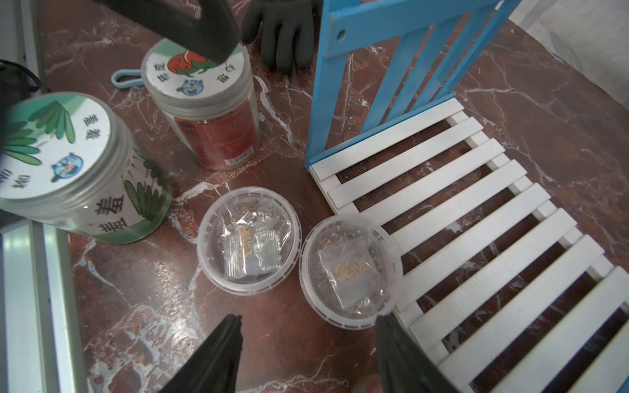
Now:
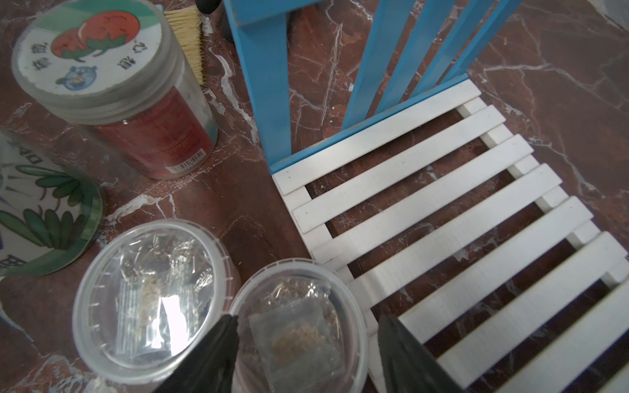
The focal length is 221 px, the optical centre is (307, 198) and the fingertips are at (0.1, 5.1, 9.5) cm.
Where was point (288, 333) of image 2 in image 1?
[345, 262]
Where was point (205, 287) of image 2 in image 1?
[285, 232]
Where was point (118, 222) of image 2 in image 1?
[185, 203]
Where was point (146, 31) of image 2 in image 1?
[232, 57]
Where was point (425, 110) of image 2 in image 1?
[422, 120]
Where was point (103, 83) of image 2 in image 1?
[209, 91]
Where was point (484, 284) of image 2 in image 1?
[473, 246]
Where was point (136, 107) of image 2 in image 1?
[226, 109]
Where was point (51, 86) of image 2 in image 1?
[174, 92]
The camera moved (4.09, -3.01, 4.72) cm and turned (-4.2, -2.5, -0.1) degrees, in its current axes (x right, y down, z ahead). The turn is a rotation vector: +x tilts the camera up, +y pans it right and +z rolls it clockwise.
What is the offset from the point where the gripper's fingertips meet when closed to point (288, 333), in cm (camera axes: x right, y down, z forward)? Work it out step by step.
In image 1: (345, 262)
Lens distortion: small
Corrected for the turn = (345, 262) rotated by (4.2, 2.5, 0.1) degrees = (354, 245)
Disparity in y = 245 - 333 = -88 px
Pixels from centre = 245 - 198 = 47 px
Depth = (focal length · move down - pixels from centre · move ahead) / disparity = (221 · (-3.01) - 47 · 4.72) / (-88) = (-665.21 - 221.84) / (-88) = -887.05 / (-88) = 10.1 cm
Right of the camera ≈ -0.9 cm
Down from the camera ≈ 5.8 cm
From the fingertips = (right, down, depth) - fingertips = (-0.9, 5.8, 10.1) - (0.1, 5.1, 9.5) = (-1.0, 0.7, 0.6) cm
Would the fingertips close on that exact spot? yes
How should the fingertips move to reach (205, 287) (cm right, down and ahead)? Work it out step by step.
In image 1: (285, 232)
Lens distortion: small
Corrected for the turn = (285, 232) rotated by (4.2, 2.5, 0.1) degrees = (295, 215)
Disparity in x = 295 - 205 = 90 px
Pixels from centre = 295 - 307 = -12 px
Depth = (focal length · move right - pixels from centre · move ahead) / disparity = (221 · 4.09 - (-12) · 4.72) / 90 = (903.89 - (-56.64)) / 90 = 960.53 / 90 = 10.7 cm
Right of the camera ≈ -4.9 cm
Down from the camera ≈ 4.0 cm
From the fingertips = (right, down, depth) - fingertips = (-4.9, 4.0, 10.7) - (0.1, 5.1, 9.5) = (-5.0, -1.1, 1.2) cm
Would the fingertips close on that exact spot? maybe
